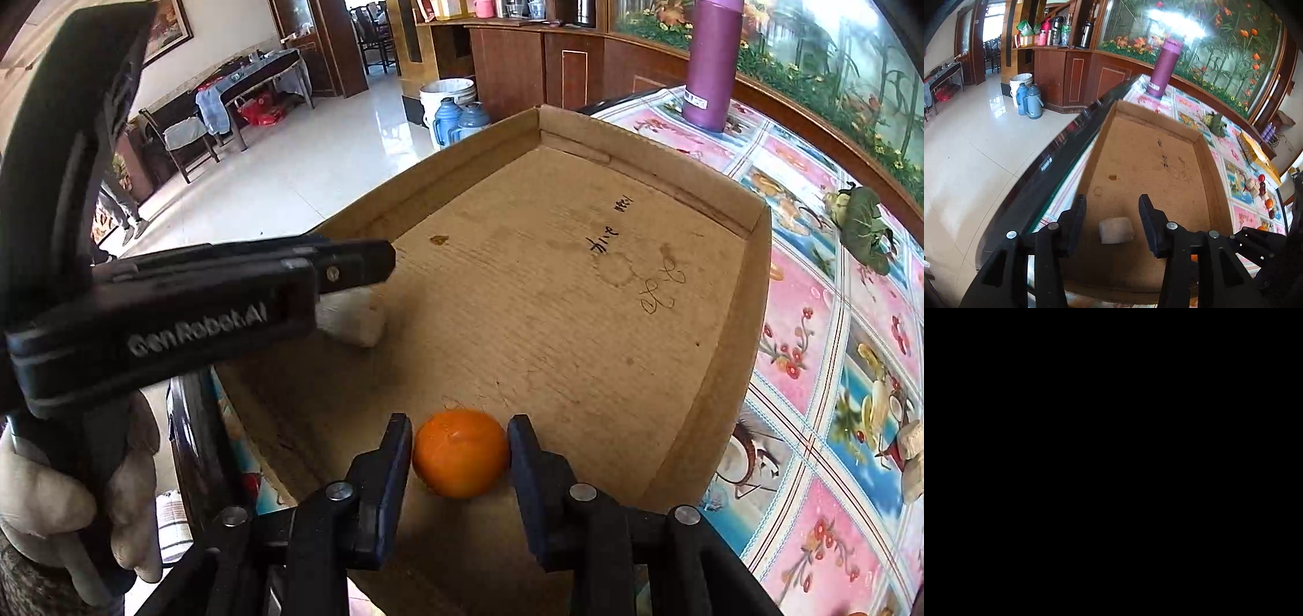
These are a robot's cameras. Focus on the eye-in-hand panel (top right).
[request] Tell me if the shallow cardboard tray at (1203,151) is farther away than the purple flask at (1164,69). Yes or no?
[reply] no
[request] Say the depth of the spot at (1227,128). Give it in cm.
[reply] 48.5 cm
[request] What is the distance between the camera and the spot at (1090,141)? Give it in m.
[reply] 0.237 m
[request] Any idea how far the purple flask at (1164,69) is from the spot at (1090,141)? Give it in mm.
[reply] 367 mm
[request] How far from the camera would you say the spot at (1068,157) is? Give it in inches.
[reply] 8.1 in
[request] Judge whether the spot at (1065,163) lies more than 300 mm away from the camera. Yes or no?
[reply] no
